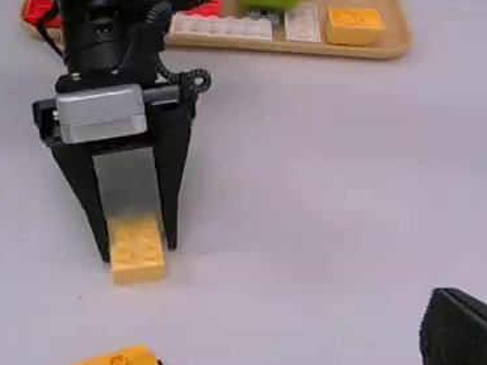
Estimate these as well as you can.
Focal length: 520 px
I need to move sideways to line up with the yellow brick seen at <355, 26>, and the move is 16.1 centimeters to the right.
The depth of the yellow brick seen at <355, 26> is 47.3 centimeters.
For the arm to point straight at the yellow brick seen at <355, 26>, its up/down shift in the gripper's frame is 4.7 centimeters down.
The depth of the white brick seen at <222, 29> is 48.5 centimeters.
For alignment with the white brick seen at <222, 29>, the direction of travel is right.
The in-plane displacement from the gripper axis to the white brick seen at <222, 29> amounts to 4.0 centimeters to the right and 5.2 centimeters down.
